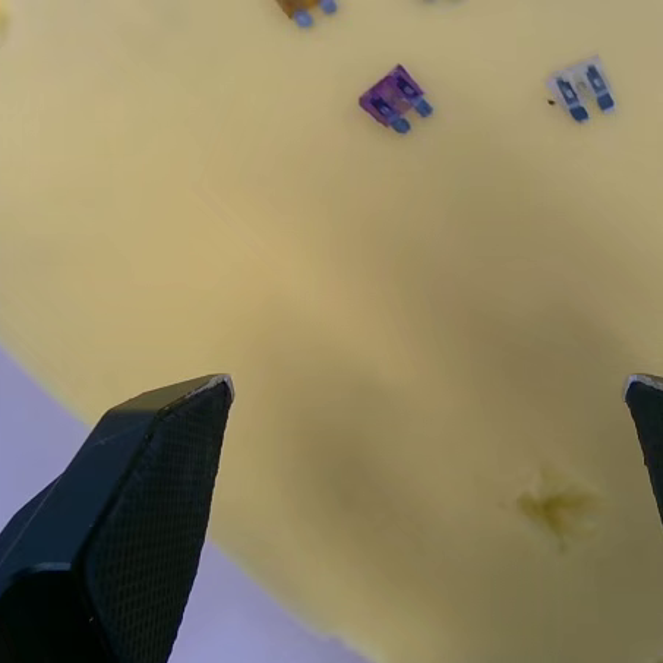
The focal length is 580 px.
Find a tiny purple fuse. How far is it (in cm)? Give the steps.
Pixel: (397, 94)
Endpoints: (377, 119), (417, 87)
Size in the image = √((417 − 377)² + (119 − 87)²) = 51 px
Physical size ≈ 1.7 cm
Distance from the camera = focal length × physical size ÷ size in the image = 580 × 1.7 ÷ 51 = 19.3 cm
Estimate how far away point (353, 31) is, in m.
0.194
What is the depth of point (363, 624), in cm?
13.9
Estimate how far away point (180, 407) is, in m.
0.079
